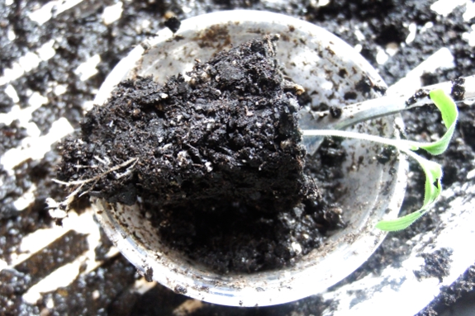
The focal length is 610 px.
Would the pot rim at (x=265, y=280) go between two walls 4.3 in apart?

Yes.

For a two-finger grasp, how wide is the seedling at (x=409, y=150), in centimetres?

3.6 cm.

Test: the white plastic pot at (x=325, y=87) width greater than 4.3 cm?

Yes.

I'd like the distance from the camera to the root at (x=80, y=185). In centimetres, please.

15.6 cm.

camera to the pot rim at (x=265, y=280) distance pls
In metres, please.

0.174 m.

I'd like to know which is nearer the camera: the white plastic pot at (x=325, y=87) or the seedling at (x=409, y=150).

The seedling.

